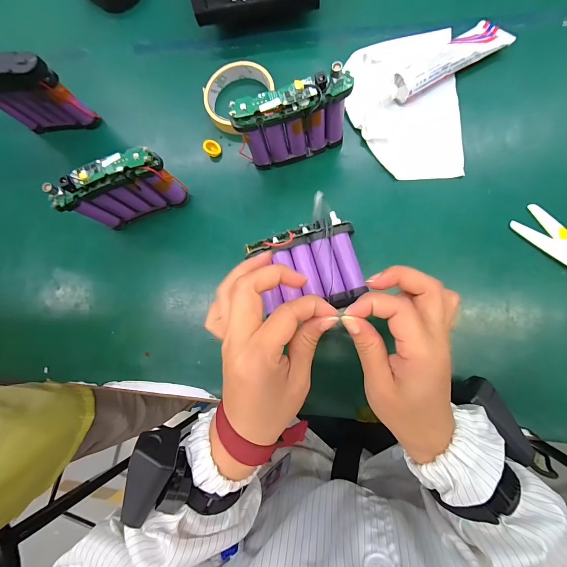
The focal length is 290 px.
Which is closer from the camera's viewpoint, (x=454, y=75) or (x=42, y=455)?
(x=454, y=75)

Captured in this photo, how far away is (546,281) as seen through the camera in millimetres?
290

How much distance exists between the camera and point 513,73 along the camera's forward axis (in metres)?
0.331

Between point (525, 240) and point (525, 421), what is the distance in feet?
0.579

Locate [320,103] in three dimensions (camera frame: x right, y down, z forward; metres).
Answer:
(0.035, -0.169, 0.275)

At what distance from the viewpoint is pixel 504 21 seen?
1.119 ft

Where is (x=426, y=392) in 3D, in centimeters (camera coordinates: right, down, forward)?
(9.0, 6.9, 18.3)

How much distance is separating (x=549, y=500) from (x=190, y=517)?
26.4 cm

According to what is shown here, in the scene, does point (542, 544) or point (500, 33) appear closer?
point (542, 544)

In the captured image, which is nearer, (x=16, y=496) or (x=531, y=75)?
(x=531, y=75)

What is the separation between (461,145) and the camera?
0.328 metres

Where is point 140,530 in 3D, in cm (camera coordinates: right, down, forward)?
(-10.8, 18.6, 22.0)

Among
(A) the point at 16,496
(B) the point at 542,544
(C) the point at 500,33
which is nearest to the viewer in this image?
(B) the point at 542,544

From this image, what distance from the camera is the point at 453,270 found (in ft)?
0.998

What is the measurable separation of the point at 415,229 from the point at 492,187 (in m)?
0.097

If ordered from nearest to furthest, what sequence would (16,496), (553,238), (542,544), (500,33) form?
(542,544) < (553,238) < (500,33) < (16,496)

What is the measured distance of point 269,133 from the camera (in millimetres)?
306

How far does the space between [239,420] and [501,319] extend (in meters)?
0.271

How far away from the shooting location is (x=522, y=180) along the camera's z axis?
0.313m

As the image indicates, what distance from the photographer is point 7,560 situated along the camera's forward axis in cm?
48.5

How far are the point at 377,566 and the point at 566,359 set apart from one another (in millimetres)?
259

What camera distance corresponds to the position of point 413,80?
0.320 meters

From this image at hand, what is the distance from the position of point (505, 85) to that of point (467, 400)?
0.347 meters
